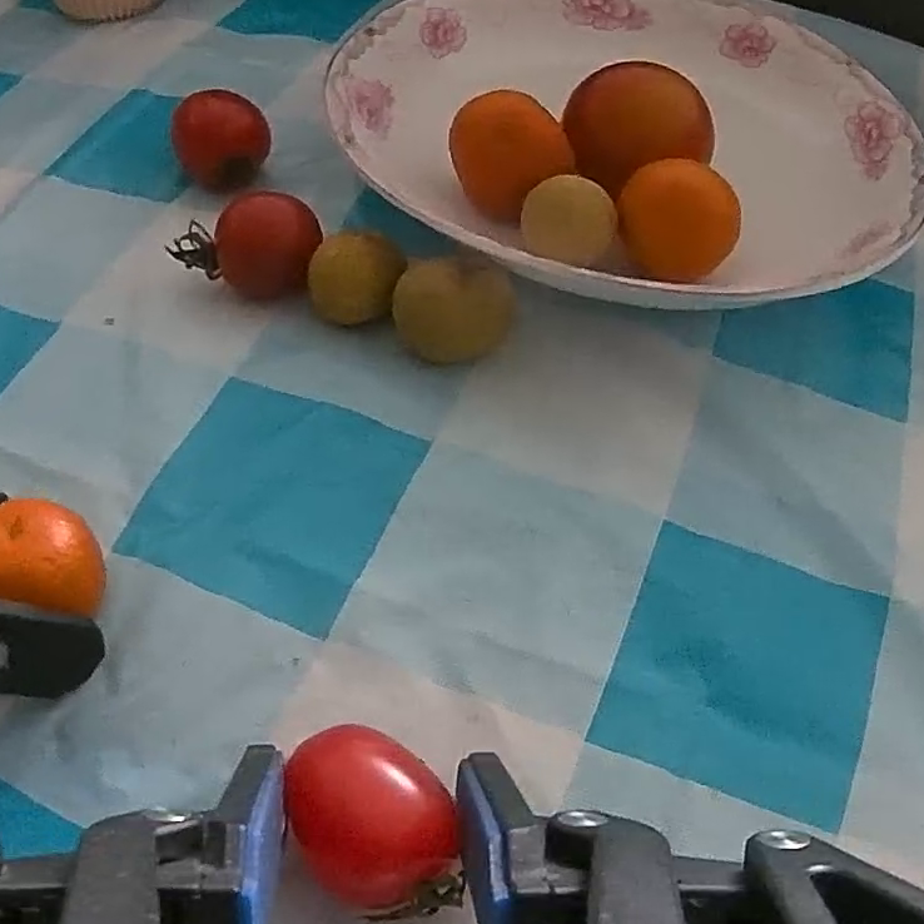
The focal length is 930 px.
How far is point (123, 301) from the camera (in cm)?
25.0
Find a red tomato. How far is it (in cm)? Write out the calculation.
Location: (371, 814)
Endpoints: (311, 737), (418, 886)
Span in pixels = sqrt((418 - 311)^2 + (886 - 737)^2) = 183 px
True span ≈ 2.8 cm
Depth = focal length * true span / span in pixels = 930 * 2.8 / 183 = 14.2 cm
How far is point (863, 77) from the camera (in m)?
0.25
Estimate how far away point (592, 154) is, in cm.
23.1
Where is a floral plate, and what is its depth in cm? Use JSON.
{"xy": [823, 158], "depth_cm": 25.4}
